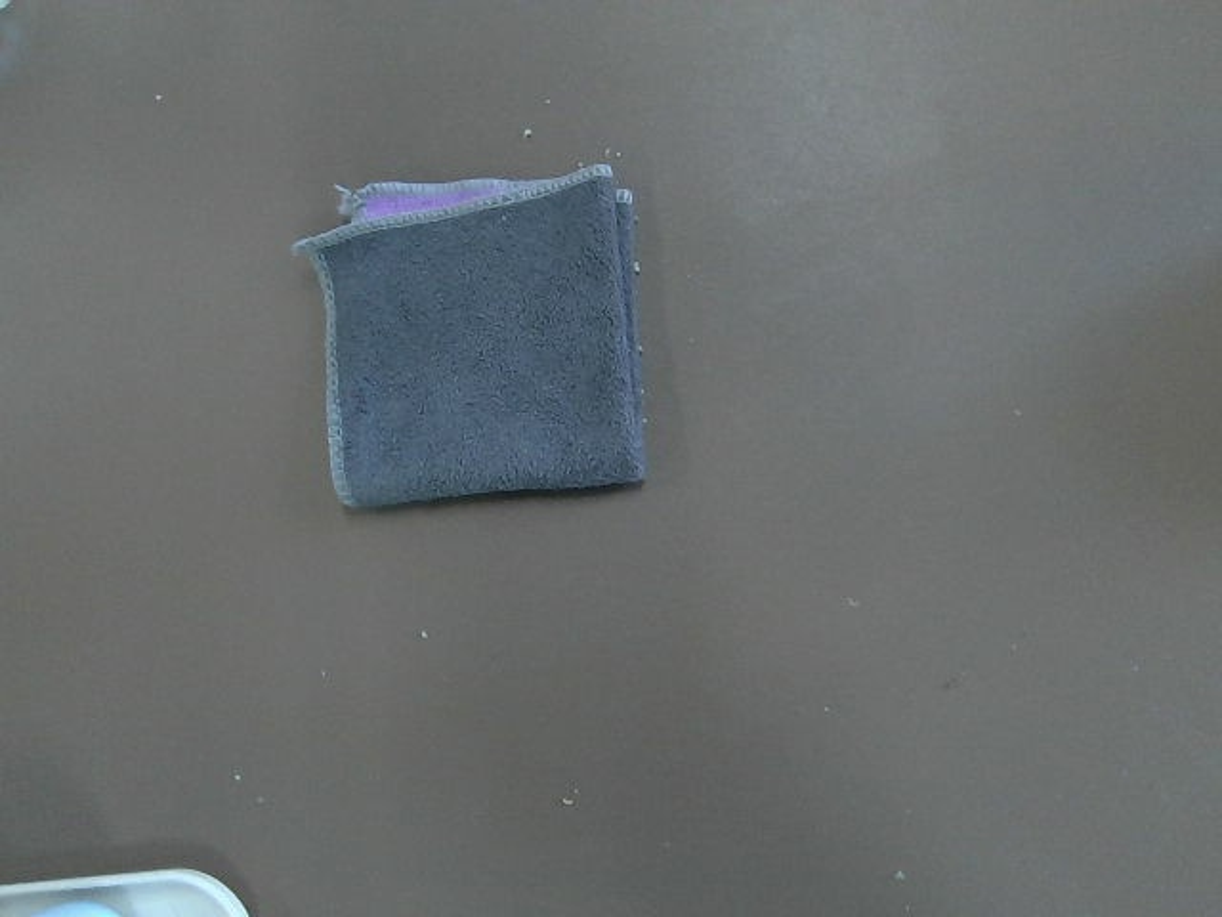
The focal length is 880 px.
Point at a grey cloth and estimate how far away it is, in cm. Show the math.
Position in the image: (485, 358)
Edges: (327, 350), (635, 322)
Size in pixels = √((635 - 327)² + (350 - 322)²) = 309 px
True size ≈ 12.6 cm
Depth = focal length × true size / size in pixels = 880 × 12.6 / 309 = 35.9 cm
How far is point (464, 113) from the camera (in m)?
0.37
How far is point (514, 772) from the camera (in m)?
0.34
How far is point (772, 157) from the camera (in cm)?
34.9
